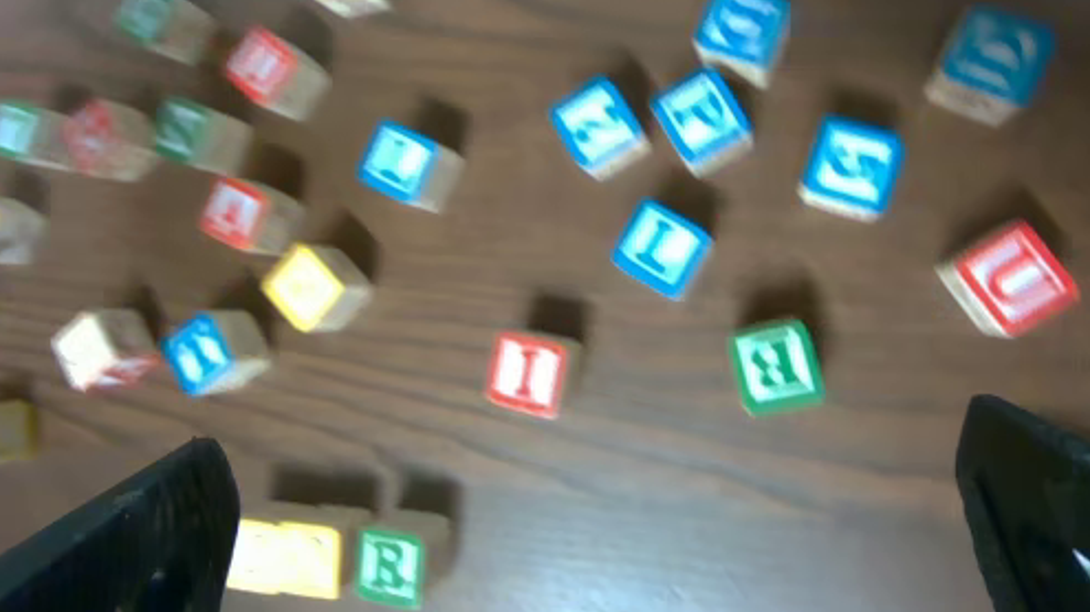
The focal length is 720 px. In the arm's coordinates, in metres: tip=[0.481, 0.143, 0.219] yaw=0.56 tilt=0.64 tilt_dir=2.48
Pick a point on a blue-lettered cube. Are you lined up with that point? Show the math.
Blue-lettered cube: at (855, 157)
Spot straight below the gripper: (703, 386)
Gap right in the picture ≈ 0.063 m
Gap up in the picture ≈ 0.089 m
Picture right, in the arm's axes = (cos(yaw), sin(yaw)) = (cos(0.56), sin(0.56)) = (0.847, 0.531)
Picture up, in the arm's axes = (-sin(yaw), cos(yaw)) = (-0.531, 0.847)
Move = gap right × picture right + gap up × picture up = 0.063 × (0.847, 0.531) + 0.089 × (-0.531, 0.847) = (0.006, 0.109) m
Target = tip + move = (0.481, 0.143) + (0.006, 0.109) = (0.487, 0.252) m
Length of the move = √(0.006² + 0.109²) = 0.109 m
Lined up (within 0.02 m)? 0.109 ≥ 0.02, so no
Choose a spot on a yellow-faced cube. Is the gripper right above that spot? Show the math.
Yellow-faced cube: at (318, 287)
Spot straight below the gripper: (703, 386)
Gap right in the picture ≈ -0.172 m
Gap up in the picture ≈ 0.043 m
Picture right, in the arm's axes = (cos(yaw), sin(yaw)) = (cos(0.56), sin(0.56)) = (0.847, 0.531)
Picture up, in the arm's axes = (-sin(yaw), cos(yaw)) = (-0.531, 0.847)
Move = gap right × picture right + gap up × picture up = -0.172 × (0.847, 0.531) + 0.043 × (-0.531, 0.847) = (-0.169, -0.055) m
Target = tip + move = (0.481, 0.143) + (-0.169, -0.055) = (0.312, 0.088) m
Length of the move = √((-0.169)² + (-0.055)²) = 0.178 m
Lined up (within 0.02 m)? 0.178 ≥ 0.02, so no
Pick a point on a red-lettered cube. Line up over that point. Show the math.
Red-lettered cube: at (1011, 287)
Spot straight below the gripper: (703, 386)
Gap right in the picture ≈ 0.114 m
Gap up in the picture ≈ 0.038 m
Picture right, in the arm's axes = (cos(yaw), sin(yaw)) = (cos(0.56), sin(0.56)) = (0.847, 0.531)
Picture up, in the arm's axes = (-sin(yaw), cos(yaw)) = (-0.531, 0.847)
Move = gap right × picture right + gap up × picture up = 0.114 × (0.847, 0.531) + 0.038 × (-0.531, 0.847) = (0.076, 0.093) m
Target = tip + move = (0.481, 0.143) + (0.076, 0.093) = (0.557, 0.236) m
Length of the move = √(0.076² + 0.093²) = 0.120 m
Lined up before moving (within 0.02 m)? 0.120 ≥ 0.02, so no
